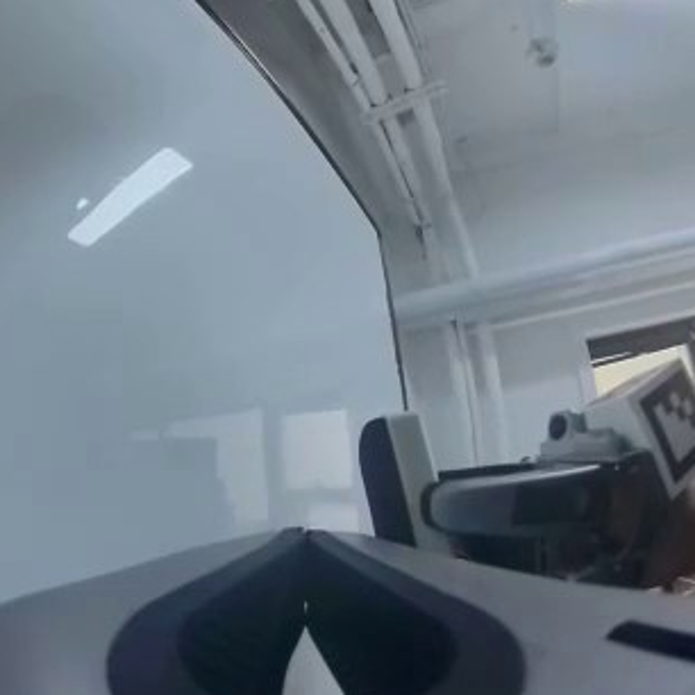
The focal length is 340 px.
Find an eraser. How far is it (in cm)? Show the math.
Pixel: (394, 480)
Edges: (367, 494), (431, 480)
Apparent span = sqrt((431 - 367)^2 + (494 - 480)^2) = 66 px
Real span: about 3.4 cm
Depth = focal length * real span / apparent span = 340 * 3.4 / 66 = 17.5 cm
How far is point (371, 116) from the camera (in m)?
1.39
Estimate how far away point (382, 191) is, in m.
2.40
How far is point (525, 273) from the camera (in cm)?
158.9
